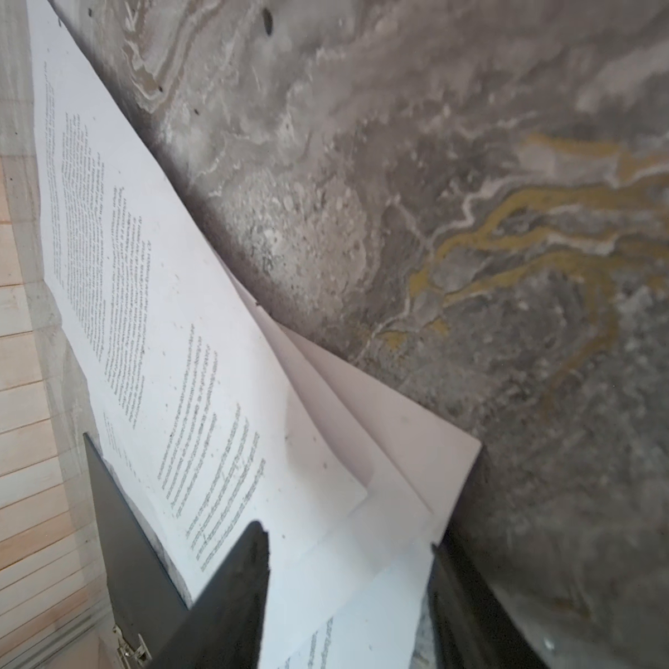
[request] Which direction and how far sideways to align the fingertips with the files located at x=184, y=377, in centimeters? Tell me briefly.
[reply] Maybe 7.0 cm to the left.
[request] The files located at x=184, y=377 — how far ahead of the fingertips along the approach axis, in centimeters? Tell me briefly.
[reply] That'd be 7.7 cm.
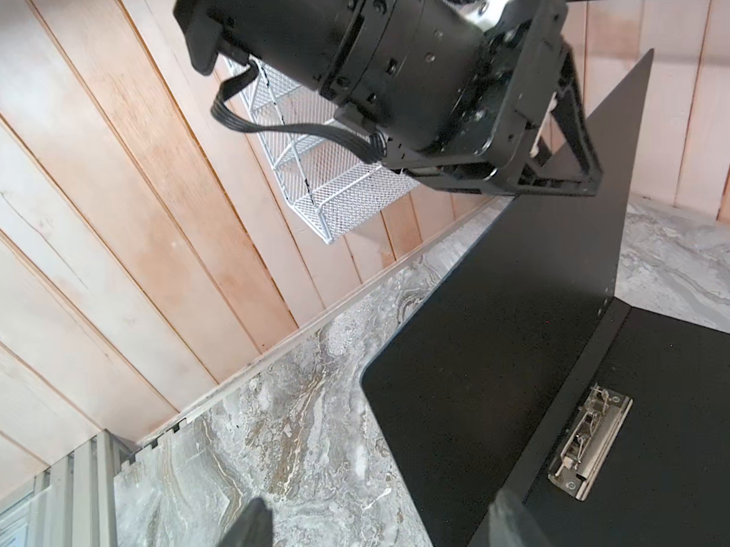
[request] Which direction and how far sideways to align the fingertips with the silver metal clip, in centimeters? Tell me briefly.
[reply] Maybe 18.6 cm to the right.
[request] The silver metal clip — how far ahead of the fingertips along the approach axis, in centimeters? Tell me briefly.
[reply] That'd be 19.3 cm.
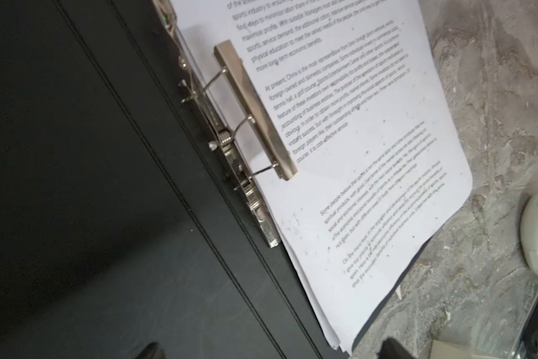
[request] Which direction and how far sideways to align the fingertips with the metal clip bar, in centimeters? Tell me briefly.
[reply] Maybe 0.8 cm to the left.
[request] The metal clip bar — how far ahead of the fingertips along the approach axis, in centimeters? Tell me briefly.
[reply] That'd be 7.8 cm.
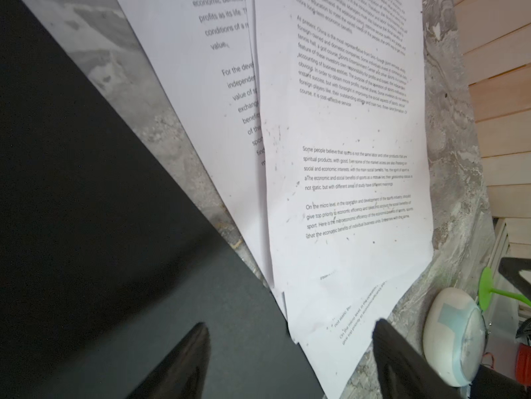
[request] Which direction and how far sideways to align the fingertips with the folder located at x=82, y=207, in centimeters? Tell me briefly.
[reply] Maybe 8.5 cm to the left.
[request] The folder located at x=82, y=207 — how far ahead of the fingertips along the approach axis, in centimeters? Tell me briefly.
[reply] That'd be 2.2 cm.
